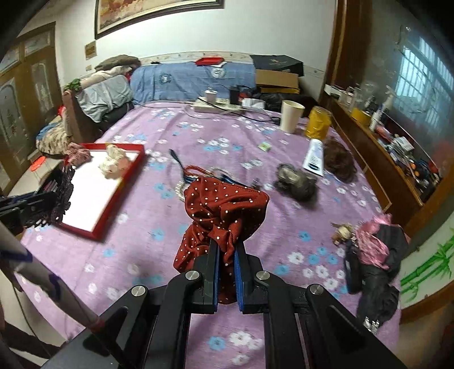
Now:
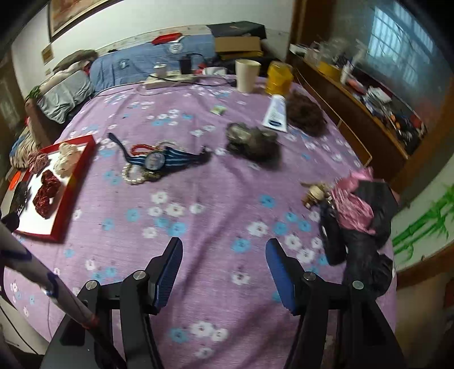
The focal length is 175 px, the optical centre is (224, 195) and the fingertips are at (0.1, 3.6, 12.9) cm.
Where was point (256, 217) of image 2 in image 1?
[296, 248]
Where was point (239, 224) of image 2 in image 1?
[281, 252]
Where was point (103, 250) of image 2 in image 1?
[150, 258]
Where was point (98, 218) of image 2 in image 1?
[146, 226]
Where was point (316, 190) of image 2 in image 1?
[344, 230]
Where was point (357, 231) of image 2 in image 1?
[374, 266]
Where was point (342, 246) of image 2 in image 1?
[360, 279]
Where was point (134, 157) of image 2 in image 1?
[189, 177]
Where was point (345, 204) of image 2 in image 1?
[366, 243]
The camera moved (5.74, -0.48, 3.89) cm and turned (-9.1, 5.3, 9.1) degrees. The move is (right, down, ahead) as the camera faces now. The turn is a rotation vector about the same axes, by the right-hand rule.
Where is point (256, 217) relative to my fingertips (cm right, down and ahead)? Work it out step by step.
In image 1: (296, 248)
Lens distortion: too large to triangulate
Depth: about 25.2 cm
Right of the camera: about 4.8 cm
Down from the camera: about 3.1 cm
From the fingertips = (right, down, depth) - fingertips = (4.8, 3.1, 25.2) - (0.1, 3.6, 12.9) = (4.7, -0.5, 12.3) cm
If I closed now, would that point be between the fingertips? no
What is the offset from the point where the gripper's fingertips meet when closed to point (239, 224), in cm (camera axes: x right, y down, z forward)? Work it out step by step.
In image 1: (281, 252)
Lens distortion: too large to triangulate
Depth: about 24.4 cm
Right of the camera = (x - centre x) * depth / focal length = (239 - 224) * 24.4 / 175 = 2.1 cm
Down from the camera = (y - centre y) * depth / focal length = (224 - 195) * 24.4 / 175 = 4.0 cm
From the fingertips = (right, down, depth) - fingertips = (2.1, 4.0, 24.4) - (0.1, 3.6, 12.9) = (2.0, 0.4, 11.5) cm
If I closed now, would that point be between the fingertips? no
